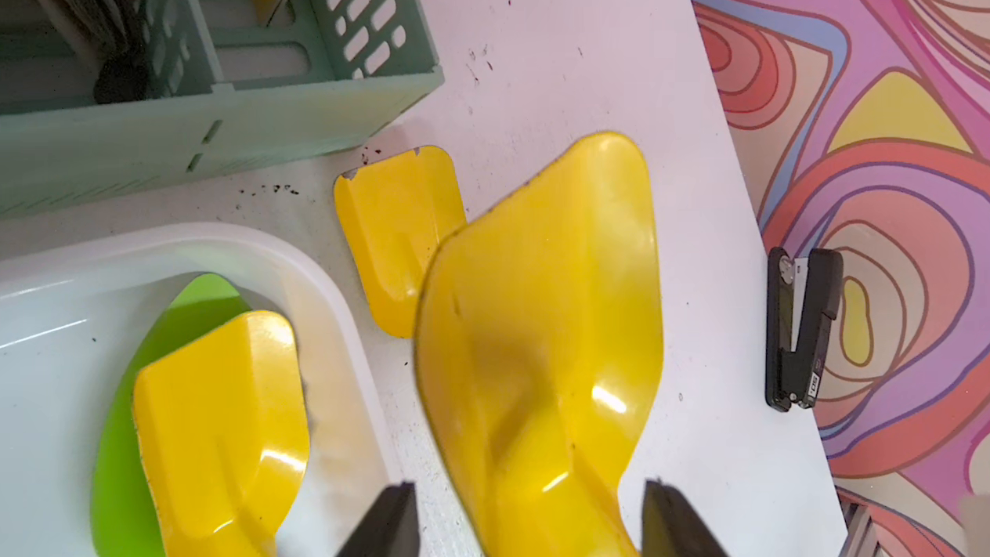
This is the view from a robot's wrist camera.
Where along the depth axis is the black stapler, counting from the camera (cm)? Roughly is fine.
Answer:
52 cm.
distance camera the mint file holder
I need it in cm. Roughly is fine.
Answer:
15 cm.
Need the black stapler's length. I need it in cm. Roughly is fine.
Answer:
14 cm.
